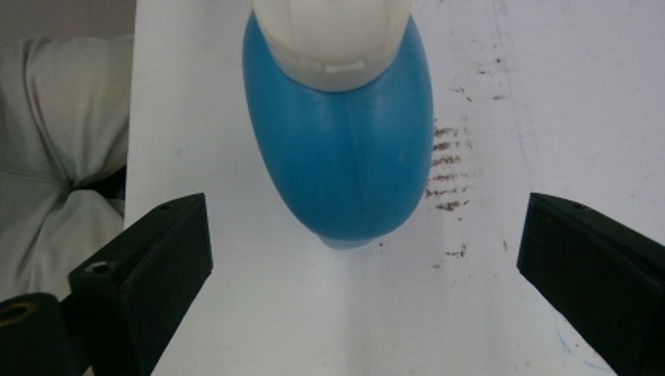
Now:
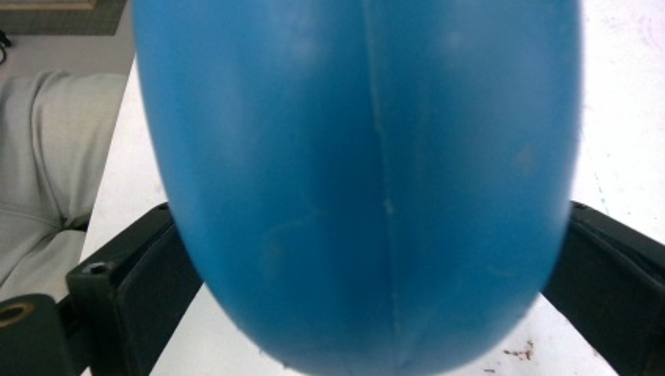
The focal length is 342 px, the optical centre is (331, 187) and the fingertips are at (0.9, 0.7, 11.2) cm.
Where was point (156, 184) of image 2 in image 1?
[176, 147]
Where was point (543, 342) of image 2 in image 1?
[472, 245]
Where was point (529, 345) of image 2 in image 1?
[463, 247]
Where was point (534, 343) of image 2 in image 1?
[466, 246]
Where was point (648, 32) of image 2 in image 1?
[568, 3]
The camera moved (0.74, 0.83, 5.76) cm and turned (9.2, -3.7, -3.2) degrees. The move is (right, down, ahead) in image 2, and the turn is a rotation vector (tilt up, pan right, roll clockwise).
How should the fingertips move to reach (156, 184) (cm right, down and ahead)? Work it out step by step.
Match in image 1: (176, 147)
Lens distortion: small
With the camera's turn undone = (176, 147) rotated by (-9.2, 3.7, 3.2) degrees = (204, 195)
Disparity in x = 204 - 156 = 48 px
Pixels from centre = 204 - 331 = -127 px
Depth = (focal length × move right - pixels from centre × move ahead) / disparity = (342 × 0.74 - (-127) × 5.76) / 48 = (253.08 - (-731.52)) / 48 = 984.6 / 48 = 20.5 cm
Right of the camera = (x - centre x) × depth / focal length = (156 - 331) × 20.5 / 342 = -10.5 cm
Down from the camera = (y - centre y) × depth / focal length = (184 - 187) × 20.5 / 342 = -0.2 cm
From the fingertips = (right, down, depth) - fingertips = (-10.5, -0.2, 20.5) - (0.9, 0.7, 11.2) = (-11.4, -0.9, 9.3) cm
Is that point where the fingertips would close? no
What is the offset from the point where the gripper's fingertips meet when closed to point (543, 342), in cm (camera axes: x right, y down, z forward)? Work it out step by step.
Match in image 1: (472, 245)
Lens distortion: small
With the camera's turn undone = (472, 245) rotated by (-9.2, 3.7, 3.2) degrees = (500, 315)
Disparity in x = 500 - 543 = -43 px
Pixels from centre = 500 - 331 = 169 px
Depth = (focal length × move right - pixels from centre × move ahead) / disparity = (342 × 0.74 - 169 × 5.76) / (-43) = (253.08 - 973.44) / (-43) = -720.36 / (-43) = 16.8 cm
Right of the camera = (x - centre x) × depth / focal length = (543 - 331) × 16.8 / 342 = 10.4 cm
Down from the camera = (y - centre y) × depth / focal length = (342 - 187) × 16.8 / 342 = 7.6 cm
From the fingertips = (right, down, depth) - fingertips = (10.4, 7.6, 16.8) - (0.9, 0.7, 11.2) = (9.5, 6.9, 5.6) cm
Is that point where the fingertips would close? no
